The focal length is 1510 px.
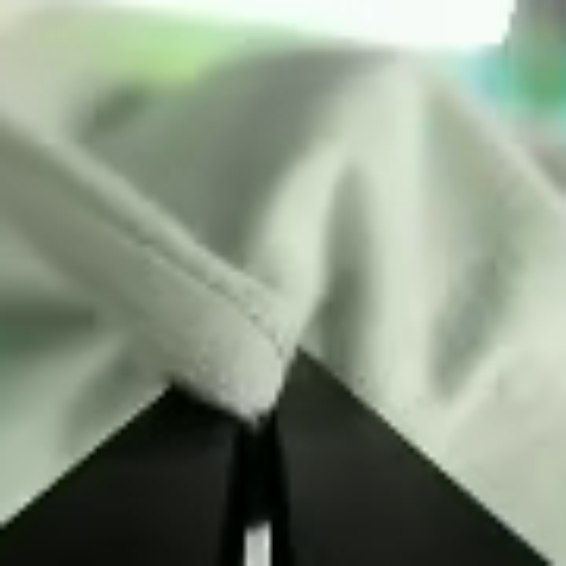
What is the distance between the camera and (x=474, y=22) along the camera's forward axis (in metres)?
0.320

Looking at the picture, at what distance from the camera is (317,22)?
12.07 inches

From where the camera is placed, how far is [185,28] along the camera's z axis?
29.5 cm

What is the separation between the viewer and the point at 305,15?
0.305m
